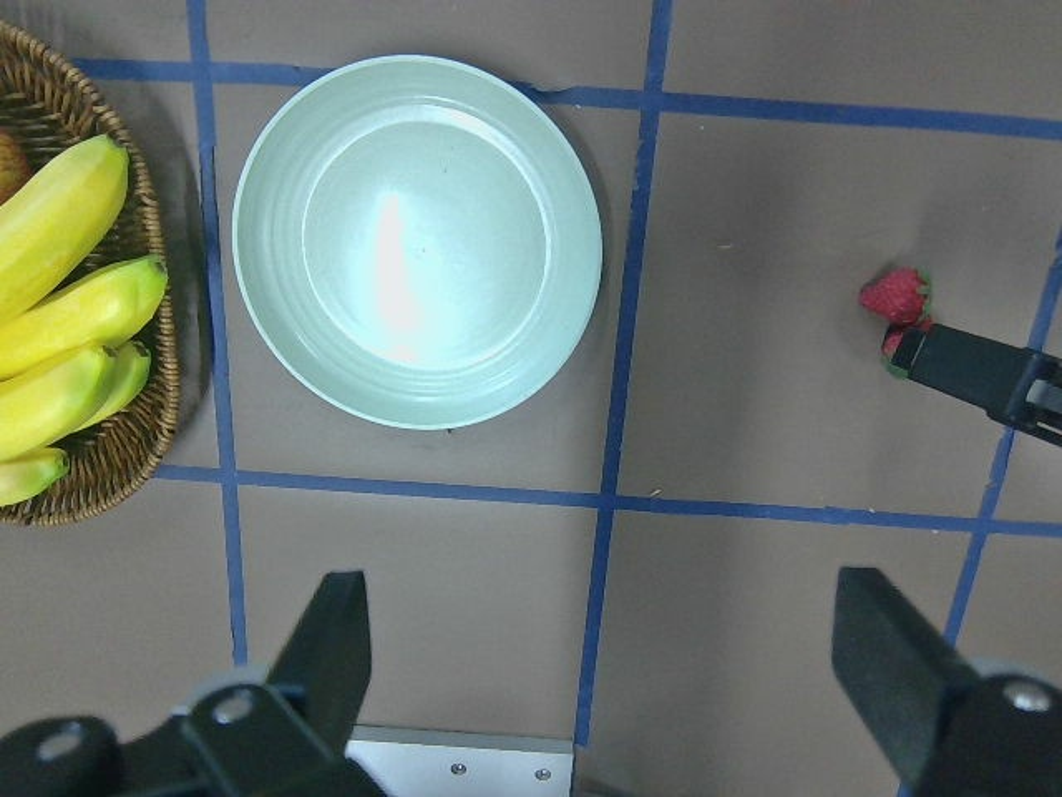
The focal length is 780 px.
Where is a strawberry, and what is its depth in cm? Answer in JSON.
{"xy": [898, 298], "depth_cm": 41.4}
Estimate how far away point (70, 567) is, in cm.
50.8
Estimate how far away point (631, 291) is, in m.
0.441
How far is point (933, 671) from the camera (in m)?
0.108
